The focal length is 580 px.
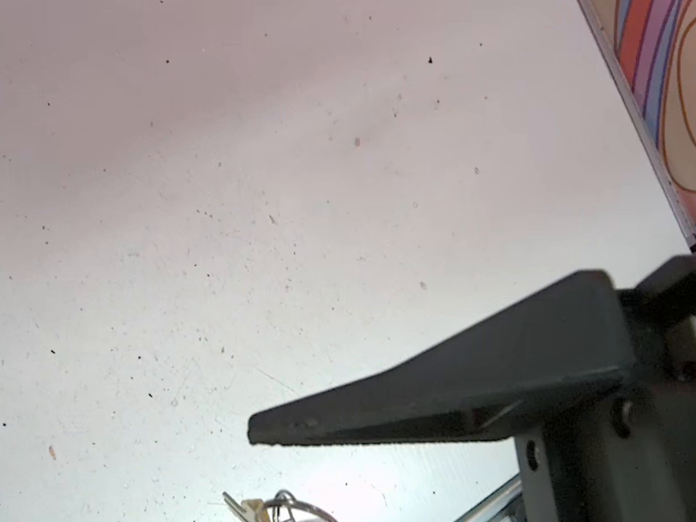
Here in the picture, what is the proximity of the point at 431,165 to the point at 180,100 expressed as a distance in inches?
9.47

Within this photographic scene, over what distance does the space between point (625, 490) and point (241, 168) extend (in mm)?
419

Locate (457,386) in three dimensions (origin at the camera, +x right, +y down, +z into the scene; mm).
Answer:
(21, 24, 118)

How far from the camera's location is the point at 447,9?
0.618 m

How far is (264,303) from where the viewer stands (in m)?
0.478

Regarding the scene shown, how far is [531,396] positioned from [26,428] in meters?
0.387

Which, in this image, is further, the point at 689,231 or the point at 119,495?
the point at 689,231

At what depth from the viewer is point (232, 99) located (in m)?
0.502

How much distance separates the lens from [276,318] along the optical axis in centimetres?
48.1

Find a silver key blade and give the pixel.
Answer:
(248, 513)

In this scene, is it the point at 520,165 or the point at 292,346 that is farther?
the point at 520,165

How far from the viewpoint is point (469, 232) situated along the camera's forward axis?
0.578m

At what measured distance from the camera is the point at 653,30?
72.3 cm

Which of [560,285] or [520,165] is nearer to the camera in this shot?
[560,285]

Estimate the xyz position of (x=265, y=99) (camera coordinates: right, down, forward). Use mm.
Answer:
(-76, -131, 515)

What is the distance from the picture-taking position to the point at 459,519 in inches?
20.29

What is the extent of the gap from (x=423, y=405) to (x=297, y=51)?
1.544 feet

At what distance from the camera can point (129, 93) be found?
0.464 m
